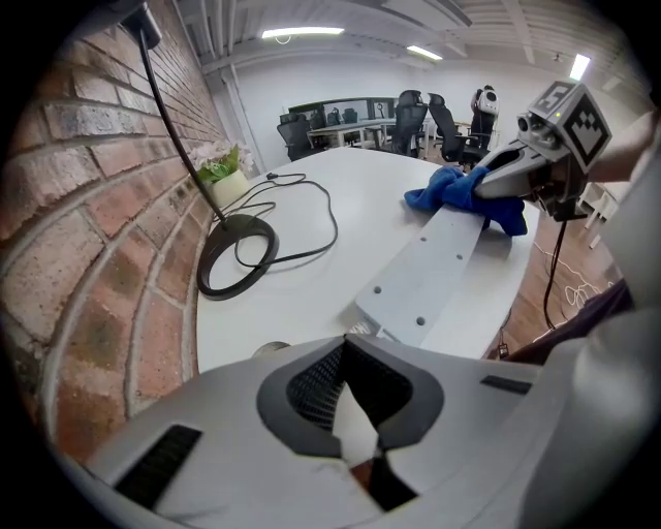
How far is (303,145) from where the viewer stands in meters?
2.340

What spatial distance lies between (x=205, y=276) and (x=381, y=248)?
0.855 ft

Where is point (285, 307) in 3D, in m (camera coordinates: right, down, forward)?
(-0.059, 0.050, 0.151)

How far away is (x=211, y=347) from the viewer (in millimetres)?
127

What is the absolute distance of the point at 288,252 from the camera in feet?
0.677

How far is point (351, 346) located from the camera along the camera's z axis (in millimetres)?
91

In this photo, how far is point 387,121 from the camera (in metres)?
2.235

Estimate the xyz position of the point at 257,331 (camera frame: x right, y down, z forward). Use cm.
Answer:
(-8.5, 7.3, 13.7)

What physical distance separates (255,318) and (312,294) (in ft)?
0.221

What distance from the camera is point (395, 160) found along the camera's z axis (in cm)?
41.0

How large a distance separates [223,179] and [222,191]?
38 mm

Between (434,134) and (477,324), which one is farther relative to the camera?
(434,134)

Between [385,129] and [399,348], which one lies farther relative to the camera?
[385,129]

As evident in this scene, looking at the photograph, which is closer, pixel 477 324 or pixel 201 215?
pixel 477 324

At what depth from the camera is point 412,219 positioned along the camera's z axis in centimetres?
21.3

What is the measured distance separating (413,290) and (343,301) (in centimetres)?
6.7

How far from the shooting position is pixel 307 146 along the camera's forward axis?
2386mm

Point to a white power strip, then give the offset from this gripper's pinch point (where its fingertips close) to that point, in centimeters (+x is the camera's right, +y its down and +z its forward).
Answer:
(429,274), offset (6.1, -4.1, 0.5)
